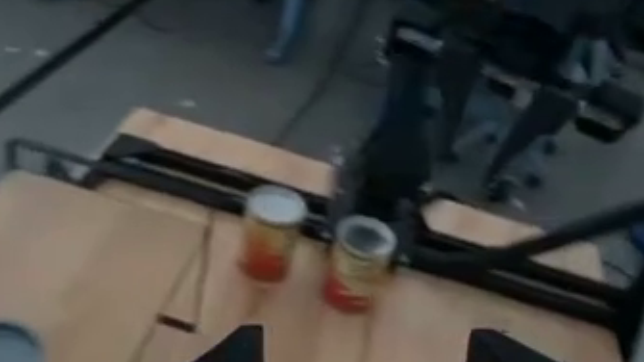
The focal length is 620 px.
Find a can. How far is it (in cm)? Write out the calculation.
Pixel: (366, 241)
Endpoints: (344, 310), (371, 218)
Size in the image = √((371 - 344)² + (310 - 218)²) = 96 px
Real size ≈ 11.6 cm
Distance from the camera = focal length × real size / size in the image = 620 × 11.6 / 96 = 74.9 cm
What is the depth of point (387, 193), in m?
0.821
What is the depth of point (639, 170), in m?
3.124
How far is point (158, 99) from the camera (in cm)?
276.0
